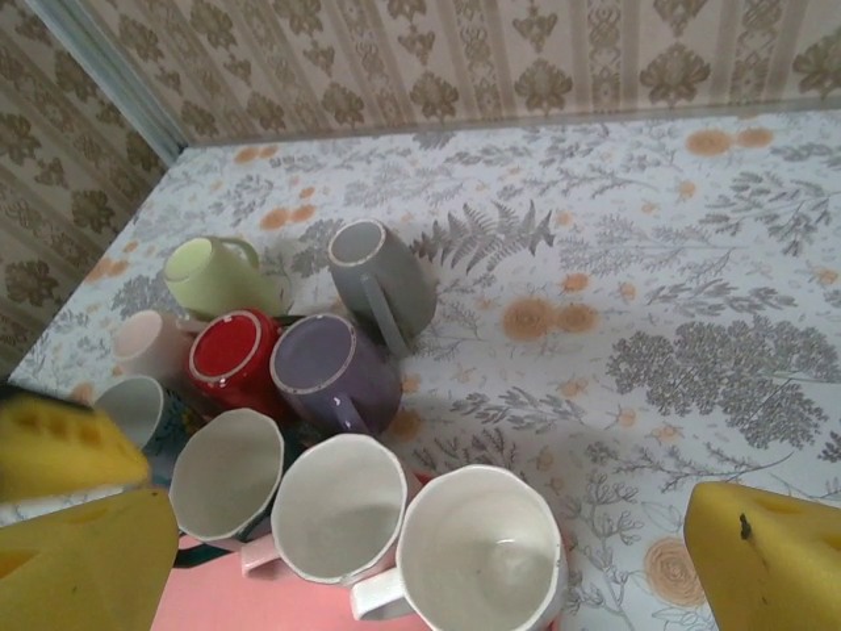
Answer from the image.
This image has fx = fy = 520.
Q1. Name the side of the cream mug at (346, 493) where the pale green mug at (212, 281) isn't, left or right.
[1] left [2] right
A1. 2

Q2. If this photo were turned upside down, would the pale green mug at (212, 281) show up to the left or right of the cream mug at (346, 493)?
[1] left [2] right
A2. 2

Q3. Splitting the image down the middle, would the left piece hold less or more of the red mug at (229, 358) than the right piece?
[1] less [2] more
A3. 2

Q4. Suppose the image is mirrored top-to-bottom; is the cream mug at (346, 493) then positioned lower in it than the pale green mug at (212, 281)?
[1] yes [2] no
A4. 2

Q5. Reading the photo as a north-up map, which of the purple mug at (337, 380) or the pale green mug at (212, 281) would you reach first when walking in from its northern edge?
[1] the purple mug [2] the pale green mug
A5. 2

